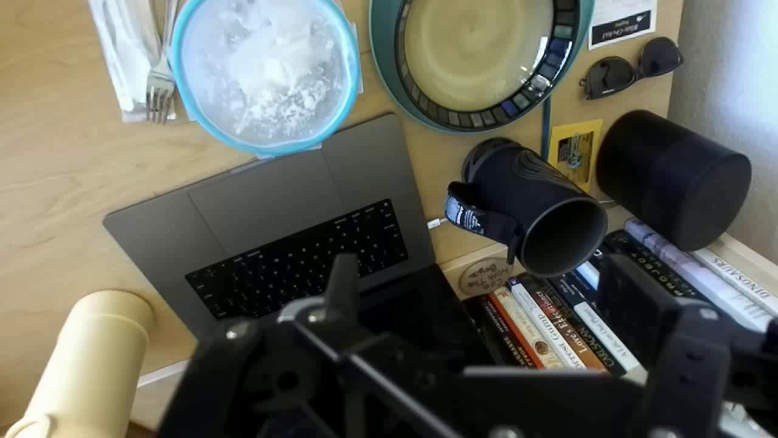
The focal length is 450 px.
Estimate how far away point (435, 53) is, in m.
0.487
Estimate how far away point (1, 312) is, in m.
0.523
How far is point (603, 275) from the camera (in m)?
0.156
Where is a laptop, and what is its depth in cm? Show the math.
Position in the image: (233, 241)
Endpoints: (143, 272), (417, 191)
Size in pixels = √((417 - 143)² + (272 - 191)²) = 286 px
Actual size ≈ 35.2 cm
Depth = focal length · actual size / size in pixels = 450 · 35.2 / 286 = 55.4 cm
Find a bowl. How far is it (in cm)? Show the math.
Position in the image: (265, 53)
Endpoints: (174, 77), (358, 77)
Size in pixels = 358 - 174 = 184 px
Actual size ≈ 16.0 cm
Depth = focal length · actual size / size in pixels = 450 · 16.0 / 184 = 39.1 cm
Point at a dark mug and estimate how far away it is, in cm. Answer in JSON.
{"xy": [517, 204], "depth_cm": 47.1}
